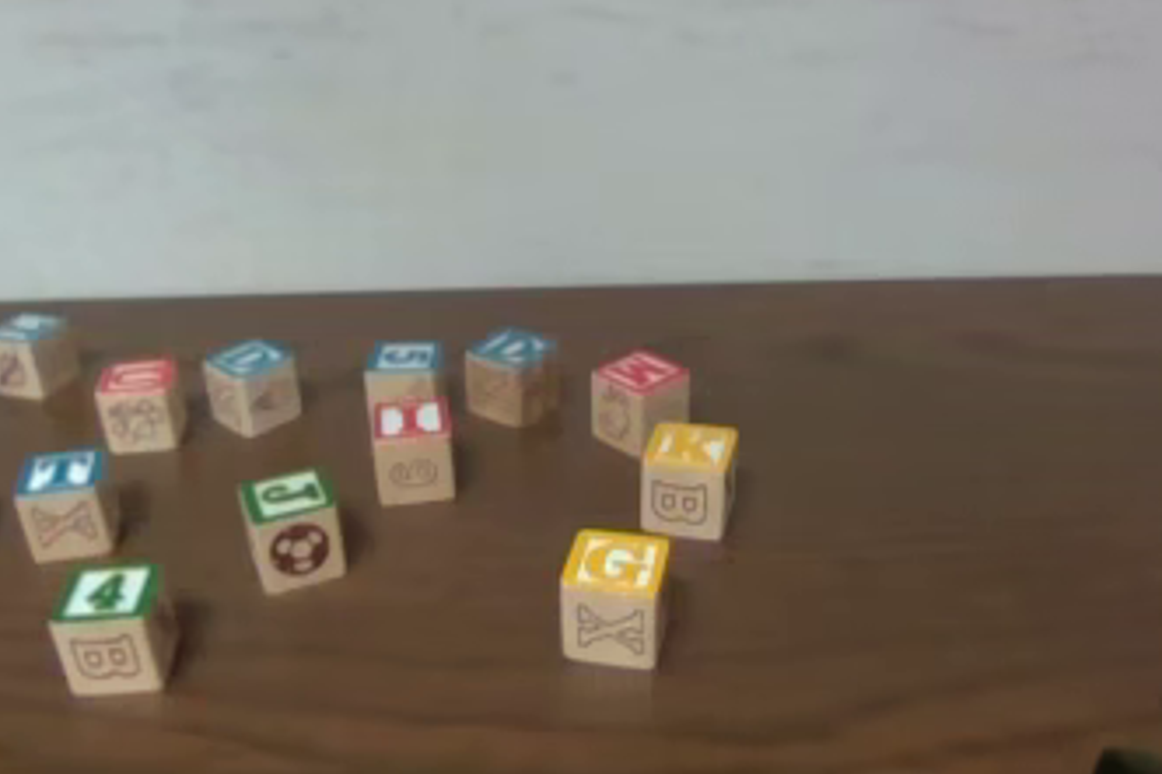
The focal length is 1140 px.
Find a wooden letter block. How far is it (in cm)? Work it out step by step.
Position in the image: (614, 569)
Edge pixels: (607, 662), (618, 533)
Size in pixels = sqrt((618 - 607)^2 + (662 - 533)^2) = 129 px
Physical size ≈ 4.0 cm
Distance from the camera = focal length * physical size / size in pixels = 1140 * 4.0 / 129 = 35.3 cm
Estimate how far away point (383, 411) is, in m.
0.446
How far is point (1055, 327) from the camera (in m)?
0.538
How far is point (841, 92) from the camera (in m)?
0.560
